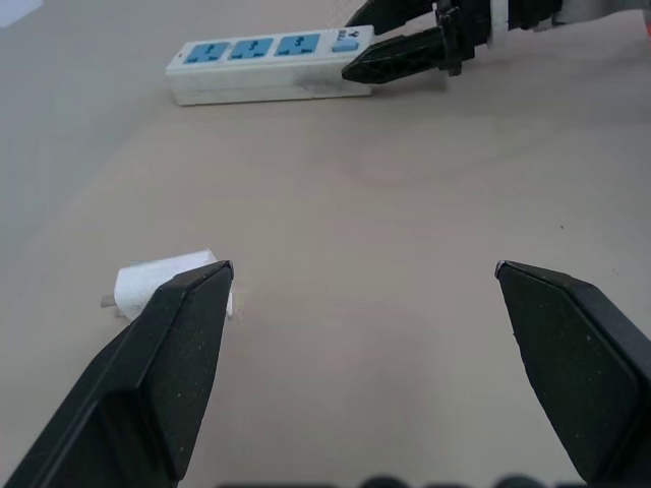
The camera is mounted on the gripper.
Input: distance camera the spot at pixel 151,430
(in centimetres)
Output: Roughly 6.2 centimetres.
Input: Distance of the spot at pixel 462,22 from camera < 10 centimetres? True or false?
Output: False.
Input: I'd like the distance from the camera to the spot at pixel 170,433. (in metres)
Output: I'd estimate 0.065 metres.
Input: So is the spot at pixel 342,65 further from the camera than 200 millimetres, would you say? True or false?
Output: True.
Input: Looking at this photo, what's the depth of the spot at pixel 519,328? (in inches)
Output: Around 3.6 inches.
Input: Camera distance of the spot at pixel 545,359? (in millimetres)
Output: The depth is 80 millimetres.
